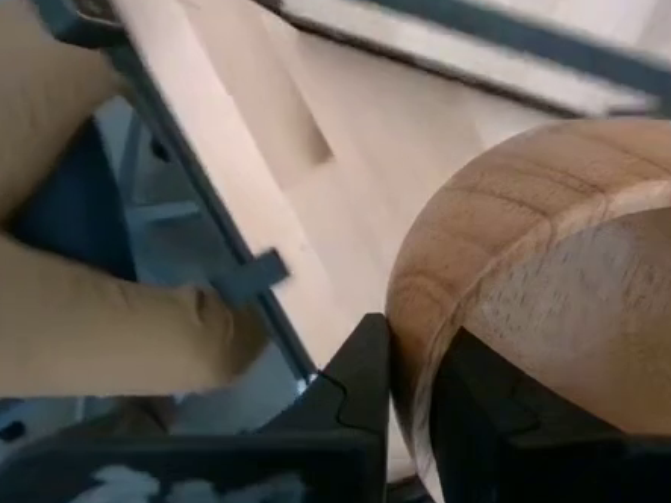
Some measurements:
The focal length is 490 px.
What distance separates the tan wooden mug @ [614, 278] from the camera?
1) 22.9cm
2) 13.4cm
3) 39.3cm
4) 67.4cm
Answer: 2) 13.4cm
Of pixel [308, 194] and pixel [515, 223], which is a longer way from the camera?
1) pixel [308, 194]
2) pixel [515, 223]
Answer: 1) pixel [308, 194]
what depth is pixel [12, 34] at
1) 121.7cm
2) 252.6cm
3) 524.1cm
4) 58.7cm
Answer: 4) 58.7cm
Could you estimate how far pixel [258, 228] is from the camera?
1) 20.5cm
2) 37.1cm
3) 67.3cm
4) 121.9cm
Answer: 2) 37.1cm
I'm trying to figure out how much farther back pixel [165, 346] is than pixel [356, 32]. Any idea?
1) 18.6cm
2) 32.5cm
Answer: 2) 32.5cm
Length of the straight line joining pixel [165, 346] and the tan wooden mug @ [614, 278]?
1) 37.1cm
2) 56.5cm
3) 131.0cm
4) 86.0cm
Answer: 2) 56.5cm
